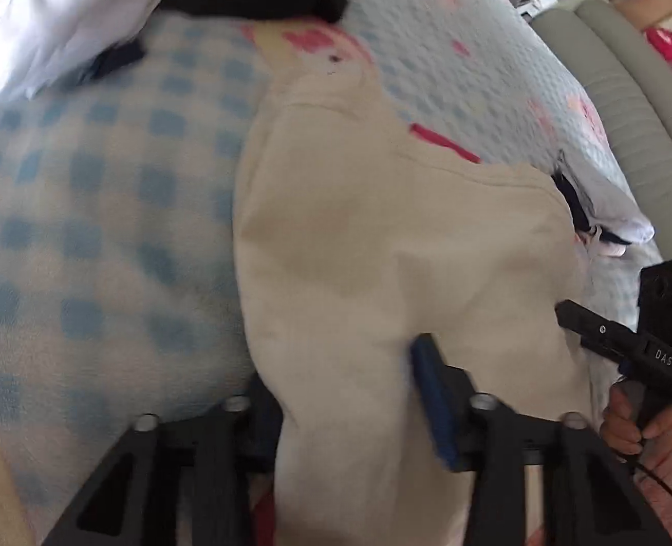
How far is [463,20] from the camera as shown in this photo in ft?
1.45

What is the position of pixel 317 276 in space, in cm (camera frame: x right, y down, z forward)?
(-0.7, 0.1, 11.4)

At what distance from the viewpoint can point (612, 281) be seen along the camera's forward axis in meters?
0.37

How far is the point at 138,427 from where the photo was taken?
0.07 meters

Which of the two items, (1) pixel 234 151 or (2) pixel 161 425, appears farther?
(1) pixel 234 151

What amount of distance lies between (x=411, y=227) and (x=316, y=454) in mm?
100

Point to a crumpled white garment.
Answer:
[57,2]

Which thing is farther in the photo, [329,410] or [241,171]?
[241,171]

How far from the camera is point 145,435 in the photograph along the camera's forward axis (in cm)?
6.4

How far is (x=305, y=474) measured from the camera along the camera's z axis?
0.08m

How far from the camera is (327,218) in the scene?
4.74 inches

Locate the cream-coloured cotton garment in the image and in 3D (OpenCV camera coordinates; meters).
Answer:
(390, 248), at (0.022, -0.010, 0.128)

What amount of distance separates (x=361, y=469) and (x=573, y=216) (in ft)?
1.50

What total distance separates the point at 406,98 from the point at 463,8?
59.4cm

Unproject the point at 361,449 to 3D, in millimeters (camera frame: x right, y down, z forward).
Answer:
(7, 54, 86)

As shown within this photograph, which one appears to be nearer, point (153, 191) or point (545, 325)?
point (153, 191)

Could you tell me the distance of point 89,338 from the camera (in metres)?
0.07

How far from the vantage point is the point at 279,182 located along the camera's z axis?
4.46 inches

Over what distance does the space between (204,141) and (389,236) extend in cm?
8.6
